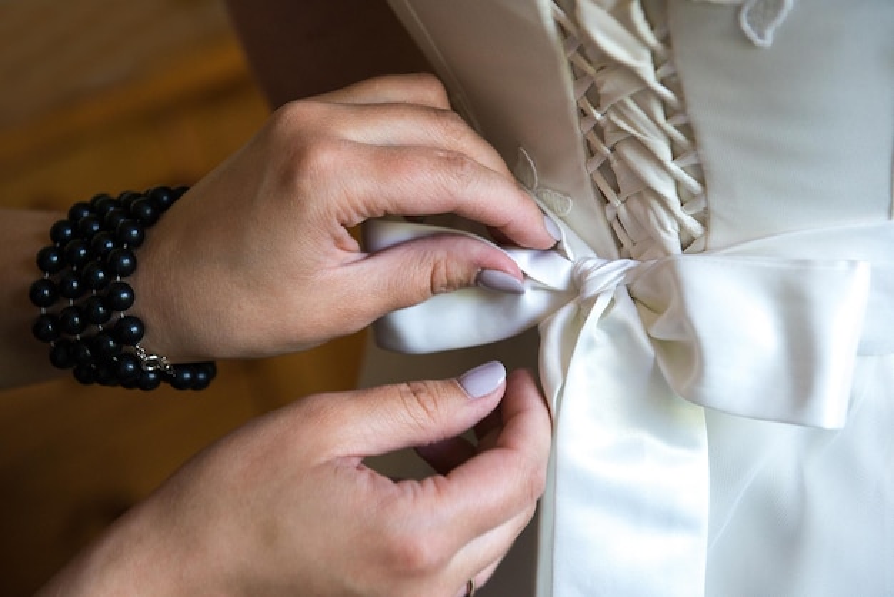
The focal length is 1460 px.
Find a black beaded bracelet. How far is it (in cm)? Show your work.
Position in the image: (104, 294)
Opposite edges: (90, 200), (117, 384)
Span in pixels = sqrt((117 - 90)**2 + (384 - 200)**2) = 186 px
Real span ~ 6.3 cm
Depth = focal length * real span / span in pixels = 1460 * 6.3 / 186 = 49.5 cm
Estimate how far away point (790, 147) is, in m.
0.406
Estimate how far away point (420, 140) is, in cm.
44.2
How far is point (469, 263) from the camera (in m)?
0.441
